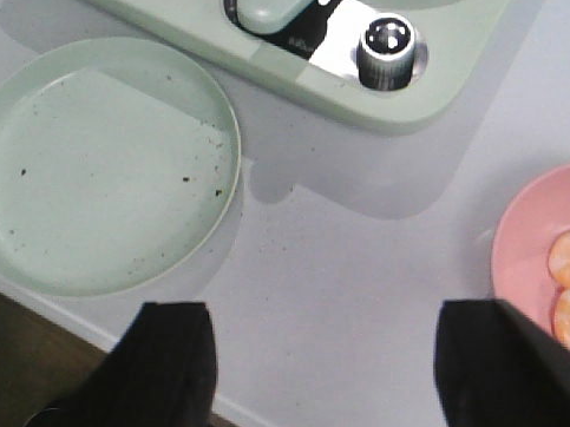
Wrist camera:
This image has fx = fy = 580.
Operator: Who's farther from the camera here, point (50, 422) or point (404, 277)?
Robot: point (404, 277)
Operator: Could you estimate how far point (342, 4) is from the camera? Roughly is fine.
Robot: 36 cm
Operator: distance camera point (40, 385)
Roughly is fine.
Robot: 122 cm
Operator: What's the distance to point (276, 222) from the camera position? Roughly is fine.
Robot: 38 cm
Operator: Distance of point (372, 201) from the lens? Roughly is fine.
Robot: 38 cm
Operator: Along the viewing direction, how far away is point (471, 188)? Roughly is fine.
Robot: 38 cm
